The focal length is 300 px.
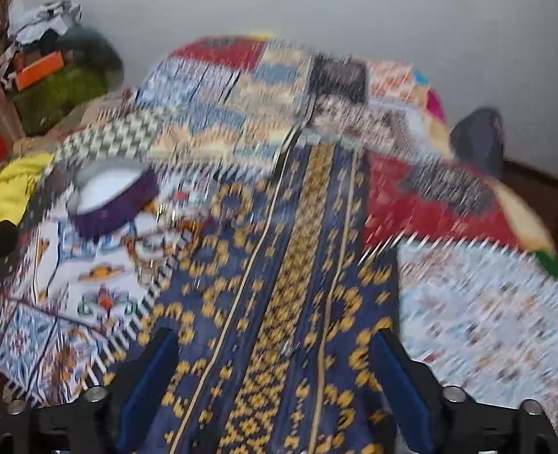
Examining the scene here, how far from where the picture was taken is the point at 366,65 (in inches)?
28.31

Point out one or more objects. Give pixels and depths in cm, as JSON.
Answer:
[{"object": "bedspread", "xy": [281, 324], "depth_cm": 20.5}, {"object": "purple box", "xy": [116, 202], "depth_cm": 25.5}]

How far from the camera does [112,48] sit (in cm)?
133.3

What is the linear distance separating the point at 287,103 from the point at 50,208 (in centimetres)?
50.9

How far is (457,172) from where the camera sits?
28.7 centimetres

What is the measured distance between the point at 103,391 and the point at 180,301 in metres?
0.151

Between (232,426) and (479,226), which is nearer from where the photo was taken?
(232,426)

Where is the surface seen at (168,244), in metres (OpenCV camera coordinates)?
(-0.098, 0.014, 0.255)

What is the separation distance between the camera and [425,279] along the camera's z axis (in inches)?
6.86

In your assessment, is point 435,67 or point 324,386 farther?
point 435,67

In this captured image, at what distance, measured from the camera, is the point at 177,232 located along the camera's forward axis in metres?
0.266

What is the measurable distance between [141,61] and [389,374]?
190.7cm

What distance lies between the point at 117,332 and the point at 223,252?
10.8 cm

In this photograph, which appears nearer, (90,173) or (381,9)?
(90,173)

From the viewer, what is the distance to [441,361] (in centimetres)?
13.9

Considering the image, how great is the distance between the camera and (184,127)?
1.202 ft

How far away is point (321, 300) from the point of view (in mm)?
215

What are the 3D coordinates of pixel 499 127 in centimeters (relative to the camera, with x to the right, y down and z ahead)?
(111.3, -53.7, 116.4)
